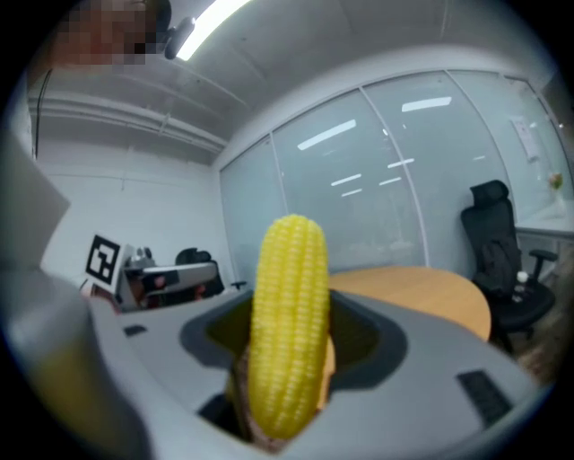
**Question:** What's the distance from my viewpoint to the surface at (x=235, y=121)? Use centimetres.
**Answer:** 177.2

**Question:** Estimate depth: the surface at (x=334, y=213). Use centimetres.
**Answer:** 110.3

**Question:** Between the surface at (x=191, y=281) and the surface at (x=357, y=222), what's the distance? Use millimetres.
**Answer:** 1100

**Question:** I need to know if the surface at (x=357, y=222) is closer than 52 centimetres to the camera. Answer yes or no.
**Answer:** no

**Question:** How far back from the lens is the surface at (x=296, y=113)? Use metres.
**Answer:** 1.204

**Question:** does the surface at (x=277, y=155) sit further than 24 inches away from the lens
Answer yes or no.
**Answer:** yes

